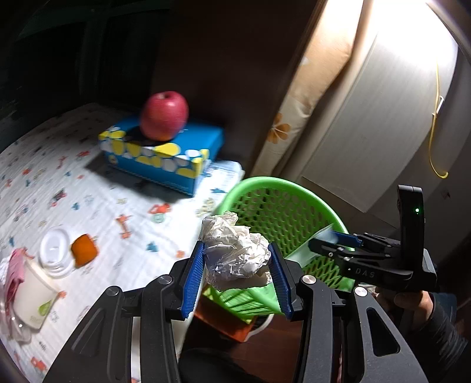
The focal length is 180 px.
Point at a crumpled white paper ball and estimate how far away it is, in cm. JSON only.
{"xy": [235, 250], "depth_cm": 11.6}
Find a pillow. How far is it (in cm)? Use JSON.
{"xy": [309, 97], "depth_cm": 52.7}
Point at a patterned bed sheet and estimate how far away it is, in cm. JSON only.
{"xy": [88, 191], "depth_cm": 26.8}
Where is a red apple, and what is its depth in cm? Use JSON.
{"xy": [164, 115], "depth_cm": 24.4}
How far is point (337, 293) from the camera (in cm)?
6.9
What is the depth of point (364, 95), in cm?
38.9
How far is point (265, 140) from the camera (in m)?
0.407
